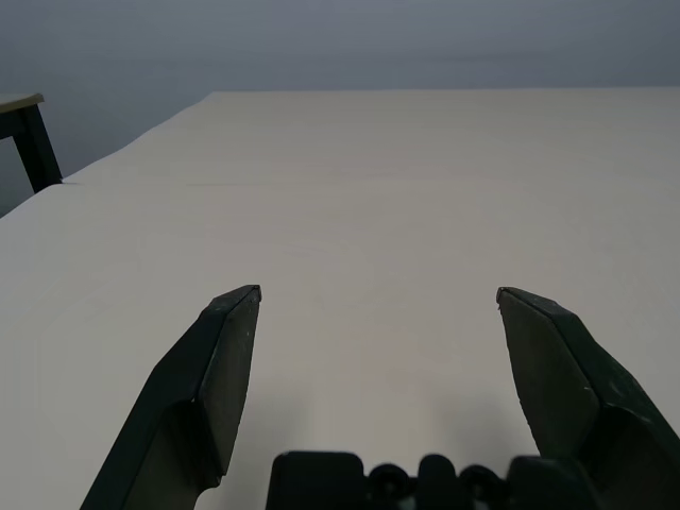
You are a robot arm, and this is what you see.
Under 20 cm from the camera, the spot at 665,455? (yes/no)
yes
Under 6 cm from the camera, the spot at 557,394? (yes/no)
no
Under 3 cm from the camera, the spot at 652,435? (yes/no)
no
Under 3.7 cm from the camera, the spot at 226,336? (yes/no)
no
Under 5 cm from the camera, the spot at 223,448? (yes/no)
no
Under 3 cm from the camera, the spot at 149,389? (yes/no)
no
Depth estimate for the spot at 200,443, please. A rough figure will do. Reply in plain English.
The picture puts the spot at 200,443 at a depth of 7 cm.
